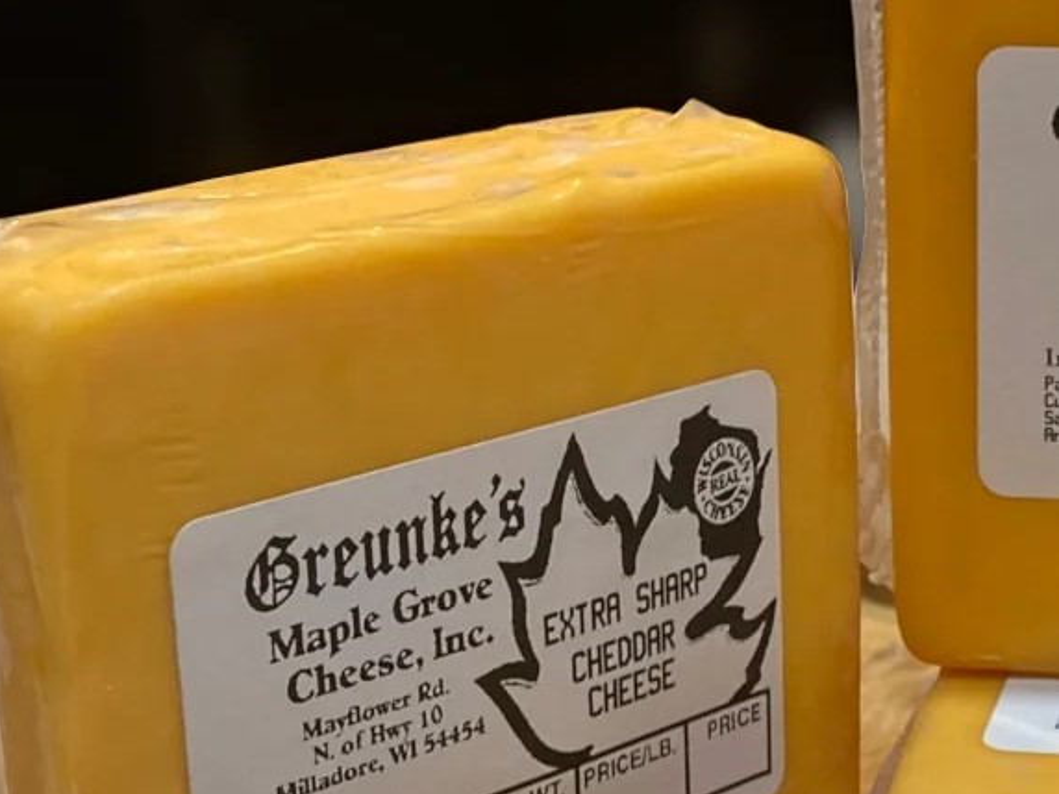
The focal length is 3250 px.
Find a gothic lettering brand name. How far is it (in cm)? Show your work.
Location: (384, 546)
Opposite edges: (243, 591), (521, 506)
Size in the image = sqrt((521 - 243)^2 + (591 - 506)^2) = 291 px
Physical size: about 3.3 cm
Depth = focal length * physical size / size in the image = 3250 * 3.3 / 291 = 36.9 cm
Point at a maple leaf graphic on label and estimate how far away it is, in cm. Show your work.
Location: (637, 600)
Opposite edges: (534, 756), (752, 434)
Size in the image = sqrt((752 - 534)^2 + (756 - 434)^2) = 389 px
Physical size: about 4.7 cm
Depth = focal length * physical size / size in the image = 3250 * 4.7 / 389 = 39.3 cm
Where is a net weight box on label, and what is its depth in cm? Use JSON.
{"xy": [615, 793], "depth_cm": 39.1}
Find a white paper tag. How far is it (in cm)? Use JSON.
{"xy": [473, 678], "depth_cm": 37.6}
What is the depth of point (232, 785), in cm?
36.0
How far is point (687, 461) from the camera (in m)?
0.388
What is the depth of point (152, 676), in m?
0.353
